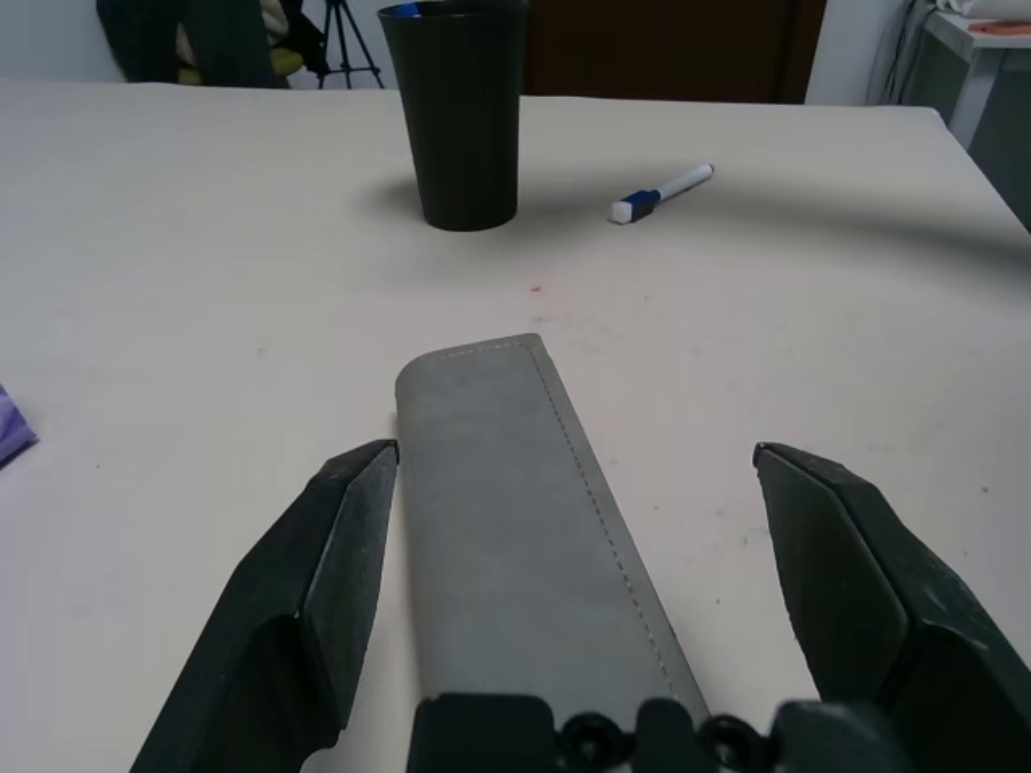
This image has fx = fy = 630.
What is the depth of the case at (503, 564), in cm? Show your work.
True span ≈ 5.6 cm
Edge pixels: (415, 604), (619, 513)
Apparent span = √((619 − 415)² + (604 − 513)²) = 223 px
Depth = focal length × true span / apparent span = 630 × 5.6 / 223 = 15.8 cm
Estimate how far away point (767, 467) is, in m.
0.12
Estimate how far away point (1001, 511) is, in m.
0.19
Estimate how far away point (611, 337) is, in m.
0.28
